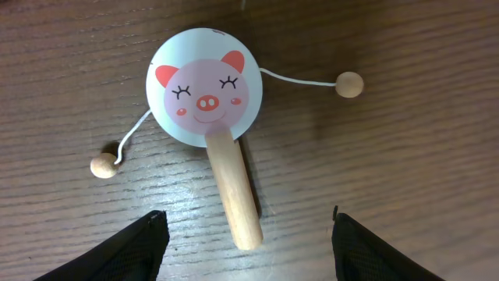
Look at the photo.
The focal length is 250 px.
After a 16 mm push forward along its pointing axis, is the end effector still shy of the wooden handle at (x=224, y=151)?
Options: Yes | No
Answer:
Yes
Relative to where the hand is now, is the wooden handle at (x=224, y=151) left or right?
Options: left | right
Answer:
left
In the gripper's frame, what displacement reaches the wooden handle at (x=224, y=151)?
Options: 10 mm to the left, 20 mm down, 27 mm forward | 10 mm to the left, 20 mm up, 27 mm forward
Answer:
10 mm to the left, 20 mm up, 27 mm forward
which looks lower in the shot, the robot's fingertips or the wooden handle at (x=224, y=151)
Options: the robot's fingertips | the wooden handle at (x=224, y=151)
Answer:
the robot's fingertips
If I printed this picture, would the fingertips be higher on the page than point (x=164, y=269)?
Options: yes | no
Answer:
yes
